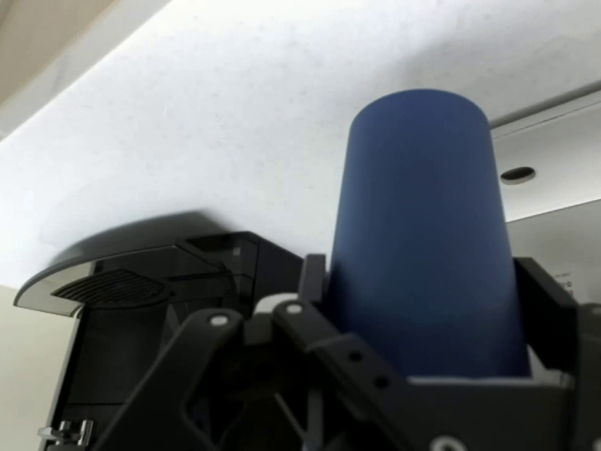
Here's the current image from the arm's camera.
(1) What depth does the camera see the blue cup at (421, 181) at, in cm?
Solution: Around 15.8 cm.
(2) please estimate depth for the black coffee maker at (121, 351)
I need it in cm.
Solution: Around 46.3 cm.
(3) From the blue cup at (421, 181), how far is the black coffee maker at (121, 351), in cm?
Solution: Around 39.9 cm.
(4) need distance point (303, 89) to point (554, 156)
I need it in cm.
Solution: Around 14.7 cm.
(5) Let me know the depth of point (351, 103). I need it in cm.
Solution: Around 25.6 cm.
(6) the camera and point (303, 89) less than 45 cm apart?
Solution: Yep.
